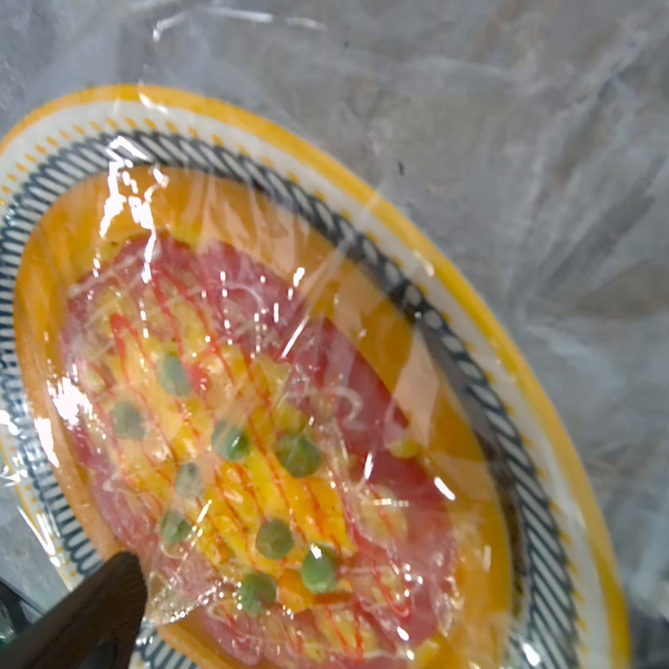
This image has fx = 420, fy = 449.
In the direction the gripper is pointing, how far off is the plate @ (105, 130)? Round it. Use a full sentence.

Only counting the approach direction, the plate is forward of the fingertip plane by 5 centimeters.

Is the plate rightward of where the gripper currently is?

No.

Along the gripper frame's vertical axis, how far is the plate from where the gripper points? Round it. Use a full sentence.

In the eye-in-hand camera, the up/down gap between the gripper's aim and the plate is 8 centimeters up.

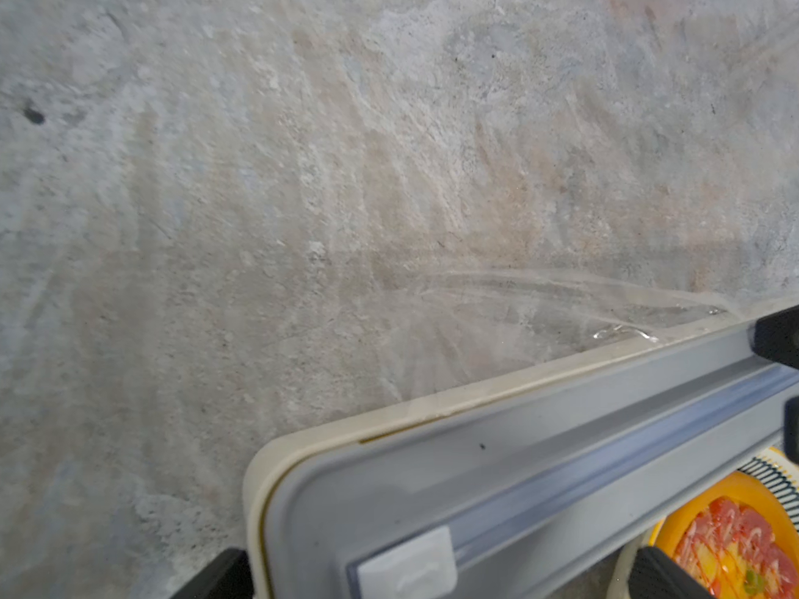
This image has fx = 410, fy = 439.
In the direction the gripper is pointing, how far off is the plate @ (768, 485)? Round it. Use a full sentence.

Only counting the approach direction, the plate is forward of the fingertip plane by 10 centimeters.

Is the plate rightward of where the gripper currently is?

Yes.

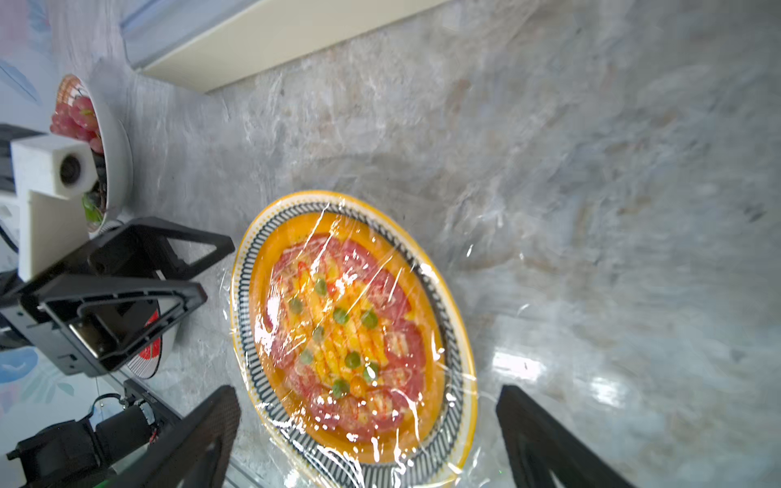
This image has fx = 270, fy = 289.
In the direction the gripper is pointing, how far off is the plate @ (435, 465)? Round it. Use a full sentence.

Only counting the approach direction, the plate @ (435, 465) is forward of the fingertip plane by 3 centimeters.

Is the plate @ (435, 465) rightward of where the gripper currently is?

Yes.

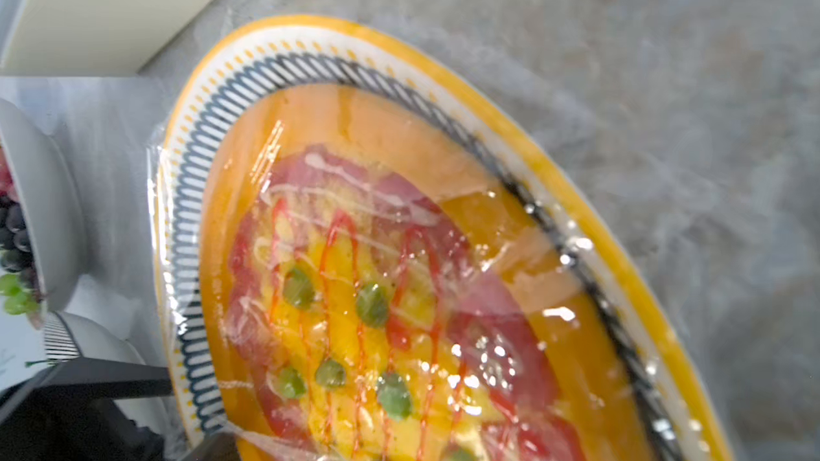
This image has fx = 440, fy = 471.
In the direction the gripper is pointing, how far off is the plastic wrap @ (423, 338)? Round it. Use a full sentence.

Only counting the approach direction, the plastic wrap is forward of the fingertip plane by 2 centimeters.

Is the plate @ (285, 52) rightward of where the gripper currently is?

No.

